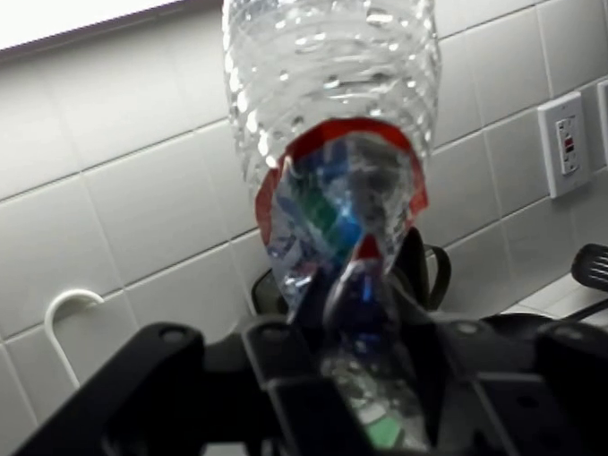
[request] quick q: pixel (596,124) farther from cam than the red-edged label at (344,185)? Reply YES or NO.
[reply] YES
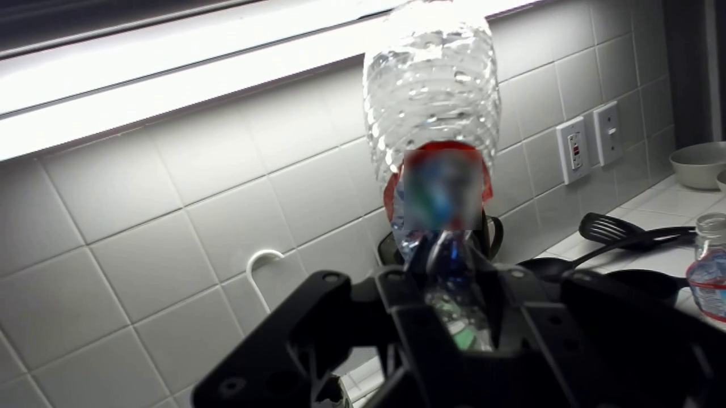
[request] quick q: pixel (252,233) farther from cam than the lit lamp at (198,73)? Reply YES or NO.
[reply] YES
